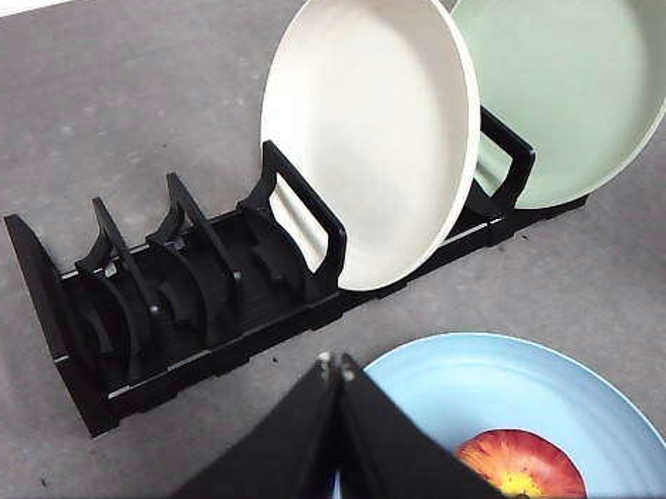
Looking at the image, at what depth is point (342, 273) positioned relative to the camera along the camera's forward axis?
0.424 meters

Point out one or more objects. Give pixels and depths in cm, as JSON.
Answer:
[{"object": "rack", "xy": [199, 303], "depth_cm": 41.7}, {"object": "plate", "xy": [609, 407], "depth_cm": 37.6}]

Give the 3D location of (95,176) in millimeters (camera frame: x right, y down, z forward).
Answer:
(-193, -59, 526)

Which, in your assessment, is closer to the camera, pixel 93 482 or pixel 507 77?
pixel 93 482

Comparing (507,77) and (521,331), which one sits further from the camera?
(507,77)

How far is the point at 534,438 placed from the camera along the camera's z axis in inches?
12.36

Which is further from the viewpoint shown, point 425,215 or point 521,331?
point 521,331

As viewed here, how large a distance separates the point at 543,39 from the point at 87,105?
39.6 cm

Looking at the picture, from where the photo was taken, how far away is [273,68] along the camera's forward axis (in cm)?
46.4

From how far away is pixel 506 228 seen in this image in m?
0.481

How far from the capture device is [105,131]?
0.564 m

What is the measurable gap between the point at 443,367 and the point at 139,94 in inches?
15.32

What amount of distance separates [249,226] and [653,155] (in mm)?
356

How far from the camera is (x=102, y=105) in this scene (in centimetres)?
58.9

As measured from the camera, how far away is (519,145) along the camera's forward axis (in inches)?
17.73

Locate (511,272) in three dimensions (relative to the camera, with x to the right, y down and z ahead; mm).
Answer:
(130, 17, 469)

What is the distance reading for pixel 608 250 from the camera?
485mm

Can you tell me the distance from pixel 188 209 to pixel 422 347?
0.170m
